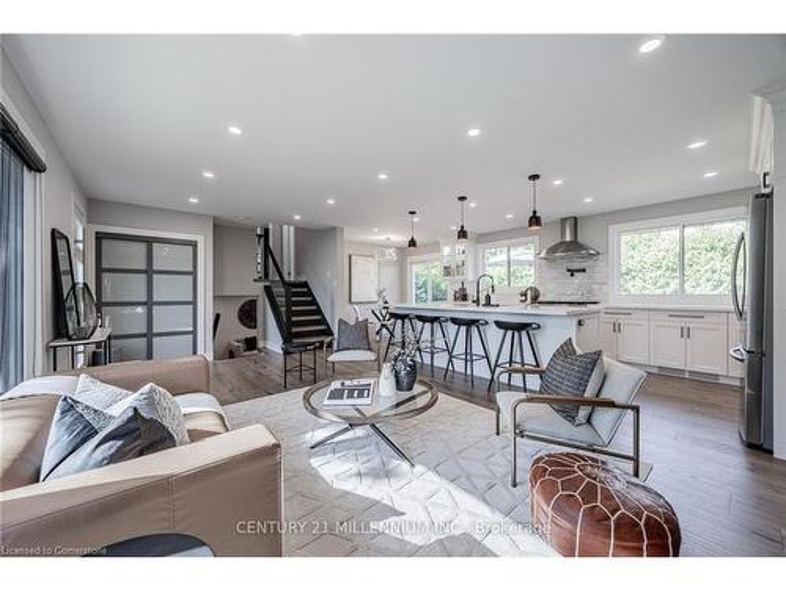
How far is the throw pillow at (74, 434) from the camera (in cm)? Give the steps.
Edges: (39, 479), (110, 415)
Real span ≈ 33.2 cm
Span in pixels = sqrt((110 - 39)^2 + (479 - 415)^2) = 96 px
Focal length ≈ 320 px
Distance = focal length * real span / span in pixels = 320 * 33.2 / 96 = 110.7 cm
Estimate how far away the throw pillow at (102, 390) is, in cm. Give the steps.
Edges: (77, 378), (127, 397)
Real span ≈ 26.0 cm
Span in pixels = sqrt((127 - 77)^2 + (397 - 378)^2) = 53 px
Distance = focal length * real span / span in pixels = 320 * 26.0 / 53 = 157.0 cm
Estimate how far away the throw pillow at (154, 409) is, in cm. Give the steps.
Edges: (113, 405), (189, 441)
Real span ≈ 35.1 cm
Span in pixels = sqrt((189 - 113)^2 + (441 - 405)^2) = 84 px
Distance = focal length * real span / span in pixels = 320 * 35.1 / 84 = 133.7 cm
